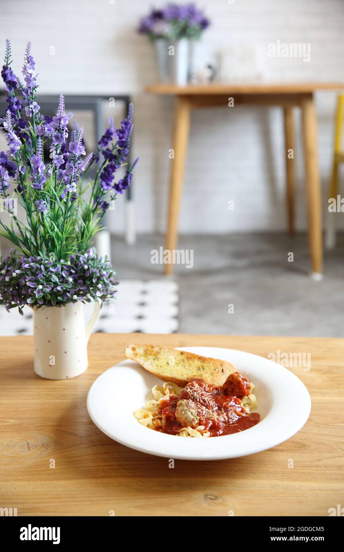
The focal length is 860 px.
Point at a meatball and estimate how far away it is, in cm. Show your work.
Pixel: (198, 394)
Opposite edges: (185, 386), (215, 405)
Apparent size = √((215 − 185)² + (405 − 386)²) = 36 px
Actual size ≈ 4.3 cm
Depth = focal length × actual size ÷ apparent size = 860 × 4.3 ÷ 36 = 102.7 cm
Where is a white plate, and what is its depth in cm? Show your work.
Pixel: (259, 437)
Opposite edges: (89, 411), (309, 408)
Apparent size = √((309 − 89)² + (411 − 408)²) = 220 px
Actual size ≈ 25.5 cm
Depth = focal length × actual size ÷ apparent size = 860 × 25.5 ÷ 220 = 99.7 cm
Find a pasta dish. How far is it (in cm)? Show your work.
Pixel: (201, 408)
Opposite edges: (134, 414), (256, 403)
Apparent size = √((256 − 134)² + (414 − 403)²) = 122 px
Actual size ≈ 14.6 cm
Depth = focal length × actual size ÷ apparent size = 860 × 14.6 ÷ 122 = 102.9 cm
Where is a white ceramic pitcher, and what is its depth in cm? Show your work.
Pixel: (62, 340)
Opposite edges: (51, 379), (72, 303)
Apparent size = √((72 − 51)² + (379 − 303)²) = 79 px
Actual size ≈ 10.3 cm
Depth = focal length × actual size ÷ apparent size = 860 × 10.3 ÷ 79 = 112.1 cm
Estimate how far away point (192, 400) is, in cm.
101.6
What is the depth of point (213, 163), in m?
3.16
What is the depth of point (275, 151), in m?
3.15
